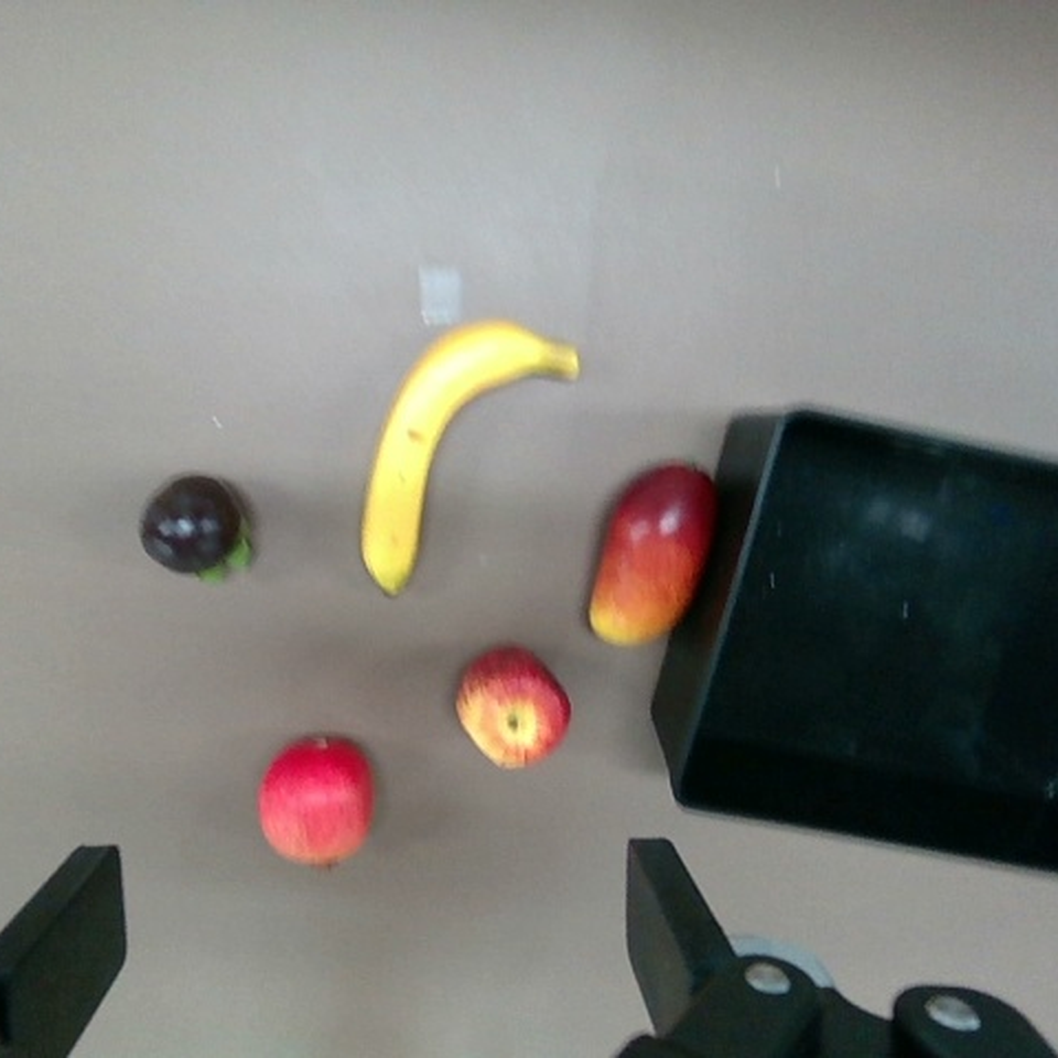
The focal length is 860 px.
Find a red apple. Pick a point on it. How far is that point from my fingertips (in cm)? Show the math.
Where the fingertips would meet: at (380, 861), depth ≈ 16.4 cm
Red apple: at (318, 787), depth ≈ 53.5 cm
Ahead = object depth - fingertip depth = 53.5 - 16.4 = 37.1 cm
Right of the fingertips ≈ -6.2 cm
Down from the fingertips ≈ 9.4 cm
Straight-line distance = sqrt(ahead^2 + right^2 + down^2) = sqrt(37.1^2 + (-6.2)^2 + 9.4^2) = 38.8 cm
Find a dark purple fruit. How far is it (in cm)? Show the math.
Location: (190, 530)
Edge pixels: (142, 525), (243, 525)
Span in pixels = 243 - 142 = 101 px
Physical span ≈ 5.9 cm
Distance from the camera = focal length * physical span / span in pixels = 860 * 5.9 / 101 = 50.2 cm
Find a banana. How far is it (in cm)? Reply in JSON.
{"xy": [488, 353], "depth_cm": 49.6}
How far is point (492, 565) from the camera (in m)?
0.57
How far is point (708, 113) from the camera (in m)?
0.50
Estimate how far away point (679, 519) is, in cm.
49.9
